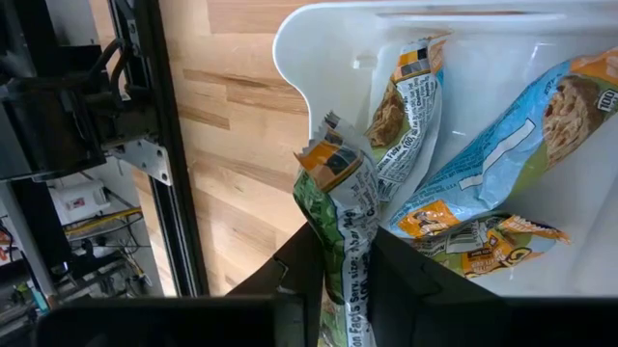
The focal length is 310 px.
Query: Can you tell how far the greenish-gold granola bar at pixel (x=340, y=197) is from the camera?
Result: 3.2 inches
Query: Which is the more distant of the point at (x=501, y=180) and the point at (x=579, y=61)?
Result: the point at (x=501, y=180)
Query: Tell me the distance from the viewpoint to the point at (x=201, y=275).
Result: 17.5 inches
